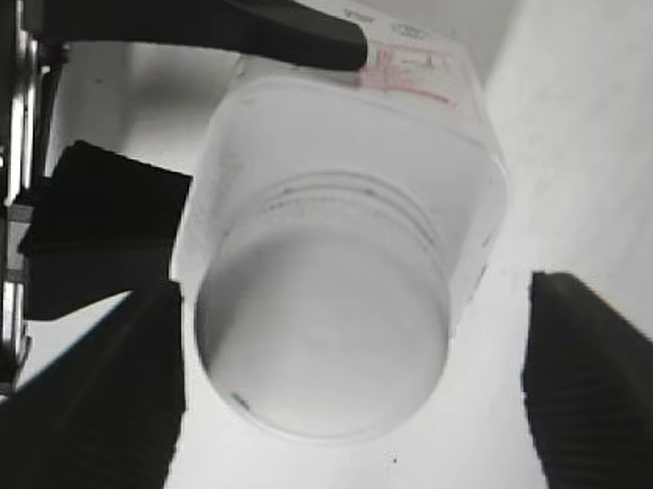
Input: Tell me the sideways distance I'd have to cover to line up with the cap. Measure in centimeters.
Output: Left 0.5 centimetres.
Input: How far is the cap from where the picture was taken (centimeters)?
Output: 11.7 centimetres.
